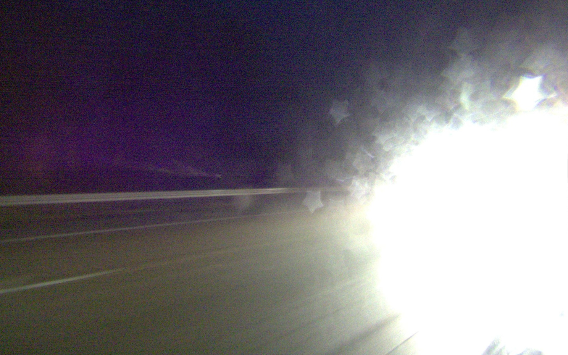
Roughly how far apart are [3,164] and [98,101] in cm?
540

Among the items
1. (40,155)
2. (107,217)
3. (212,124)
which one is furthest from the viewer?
(212,124)

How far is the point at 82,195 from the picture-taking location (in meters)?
10.8

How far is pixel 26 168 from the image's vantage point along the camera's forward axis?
1481cm

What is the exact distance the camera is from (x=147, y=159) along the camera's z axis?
60.1ft

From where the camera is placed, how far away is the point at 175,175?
20.8m

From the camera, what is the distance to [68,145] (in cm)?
1564

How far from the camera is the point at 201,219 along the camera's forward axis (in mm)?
9776

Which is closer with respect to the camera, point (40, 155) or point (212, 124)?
point (40, 155)

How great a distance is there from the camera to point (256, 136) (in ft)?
99.3

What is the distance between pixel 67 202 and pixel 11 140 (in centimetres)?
697

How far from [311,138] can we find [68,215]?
36.9ft

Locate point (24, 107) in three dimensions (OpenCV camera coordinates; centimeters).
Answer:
(-1191, -297, 1367)

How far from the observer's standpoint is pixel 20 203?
382 inches

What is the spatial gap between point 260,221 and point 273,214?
1494mm

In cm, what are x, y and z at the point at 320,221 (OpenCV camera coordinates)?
(130, 148, 947)

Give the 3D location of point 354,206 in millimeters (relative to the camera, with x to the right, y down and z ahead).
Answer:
(3460, 1471, 13715)

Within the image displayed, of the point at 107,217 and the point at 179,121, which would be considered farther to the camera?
the point at 179,121

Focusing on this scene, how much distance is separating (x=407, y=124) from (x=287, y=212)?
9387mm

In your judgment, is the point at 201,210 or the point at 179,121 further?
the point at 179,121

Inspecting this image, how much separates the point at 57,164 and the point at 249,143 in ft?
49.8

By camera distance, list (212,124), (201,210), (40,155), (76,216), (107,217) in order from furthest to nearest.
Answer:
1. (212,124)
2. (40,155)
3. (201,210)
4. (107,217)
5. (76,216)

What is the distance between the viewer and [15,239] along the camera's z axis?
21.5 feet
